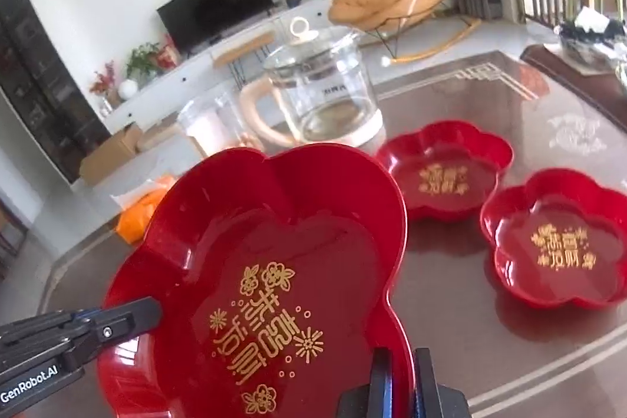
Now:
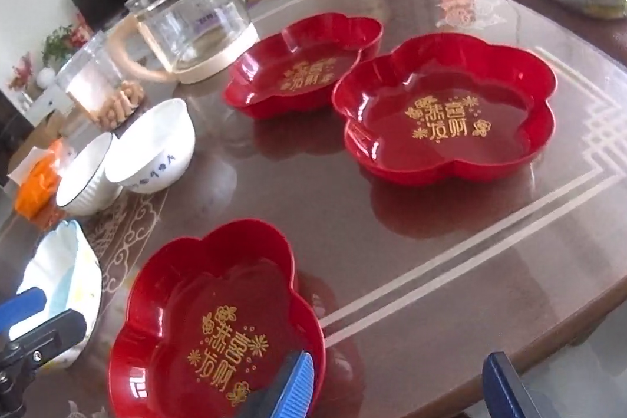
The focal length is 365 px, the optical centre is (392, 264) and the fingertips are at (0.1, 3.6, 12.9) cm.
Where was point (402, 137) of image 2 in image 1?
[530, 263]
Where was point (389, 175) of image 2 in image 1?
[523, 299]
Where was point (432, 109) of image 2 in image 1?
[552, 239]
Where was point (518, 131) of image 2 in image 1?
[615, 266]
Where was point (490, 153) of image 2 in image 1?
[595, 286]
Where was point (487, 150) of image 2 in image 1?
[592, 282]
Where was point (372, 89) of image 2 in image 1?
[507, 213]
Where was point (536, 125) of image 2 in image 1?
out of view
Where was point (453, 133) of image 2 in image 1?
[568, 263]
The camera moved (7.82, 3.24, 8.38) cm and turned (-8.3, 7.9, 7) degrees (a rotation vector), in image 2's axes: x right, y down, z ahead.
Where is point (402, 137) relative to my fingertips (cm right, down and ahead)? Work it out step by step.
In image 1: (530, 263)
Lens distortion: too large to triangulate
Depth by eye ≈ 27.8 cm
Right of the camera ≈ 0.7 cm
Down from the camera ≈ -10.1 cm
Offset = (right, down, depth) − fingertips = (0.7, -10.1, 27.8) − (0.1, 3.6, 12.9) = (0.6, -13.7, 14.9) cm
If I closed now, would that point be between the fingertips? no
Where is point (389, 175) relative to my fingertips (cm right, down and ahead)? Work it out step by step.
In image 1: (523, 299)
Lens distortion: too large to triangulate
Depth by eye ≈ 23.5 cm
Right of the camera = (x − centre x) × depth ÷ focal length = (389 − 392) × 23.5 ÷ 365 = -0.2 cm
Down from the camera = (y − centre y) × depth ÷ focal length = (175 − 264) × 23.5 ÷ 365 = -5.7 cm
Offset = (right, down, depth) − fingertips = (-0.2, -5.7, 23.5) − (0.1, 3.6, 12.9) = (-0.3, -9.3, 10.6) cm
If I closed now, would that point be between the fingertips? no
